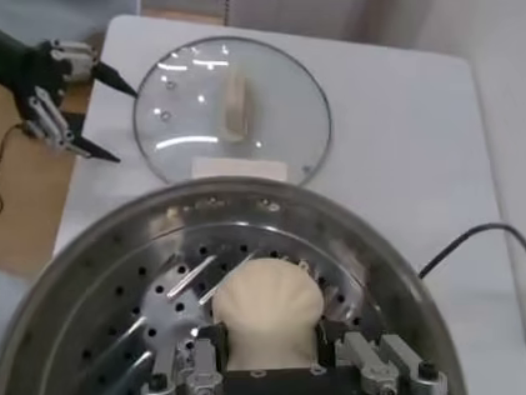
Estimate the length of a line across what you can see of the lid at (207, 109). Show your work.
True size ≈ 26.8 cm
Endpoints: (134, 109), (329, 111)
Apparent size = √((329 − 134)² + (111 − 109)²) = 195 px
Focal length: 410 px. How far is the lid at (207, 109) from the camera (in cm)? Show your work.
Depth = focal length × true size / apparent size = 410 × 26.8 / 195 = 56.3 cm
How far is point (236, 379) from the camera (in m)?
0.16
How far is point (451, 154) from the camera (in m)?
0.58
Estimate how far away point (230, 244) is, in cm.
34.1
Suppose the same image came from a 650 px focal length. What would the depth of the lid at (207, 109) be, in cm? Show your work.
Depth = focal length × true size / apparent size = 650 × 26.8 / 195 = 89.3 cm
